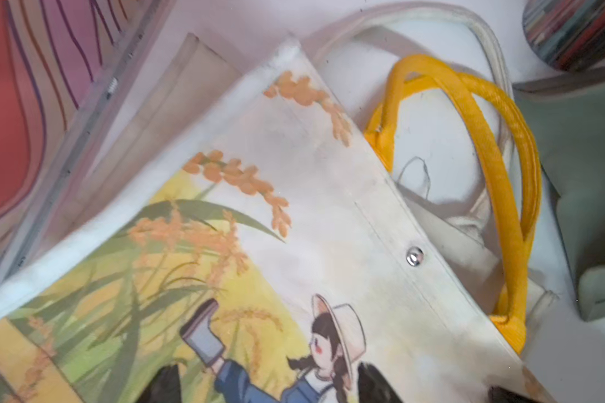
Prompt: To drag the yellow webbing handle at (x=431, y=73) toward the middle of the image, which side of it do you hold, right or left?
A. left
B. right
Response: A.

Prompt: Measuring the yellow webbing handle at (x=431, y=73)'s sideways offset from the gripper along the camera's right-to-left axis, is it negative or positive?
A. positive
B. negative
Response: B.

